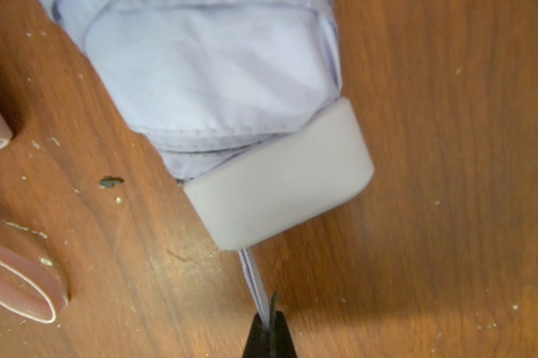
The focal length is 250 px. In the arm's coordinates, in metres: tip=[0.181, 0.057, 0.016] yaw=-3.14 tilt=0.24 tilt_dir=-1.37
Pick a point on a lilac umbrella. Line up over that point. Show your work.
Lilac umbrella: at (211, 69)
Where the gripper would land: (276, 310)
Error right in the image ≈ -0.014 m
Error up in the image ≈ 0.081 m
Image right, in the arm's axes = (cos(yaw), sin(yaw)) = (cos(-3.14), sin(-3.14)) = (-1.000, -0.002)
Image up, in the arm's axes = (-sin(yaw), cos(yaw)) = (0.002, -1.000)
Move = error right * image right + error up * image up = -0.014 * (-1.000, -0.002) + 0.081 * (0.002, -1.000) = (0.014, -0.081) m
Target = tip + move = (0.181, 0.057) + (0.014, -0.081) = (0.195, -0.024) m
Distance to move = sqrt(0.014^2 + (-0.081)^2) = 0.082 m
Lined up to begin with (within 0.02 m)? 0.082 >= 0.02, so no
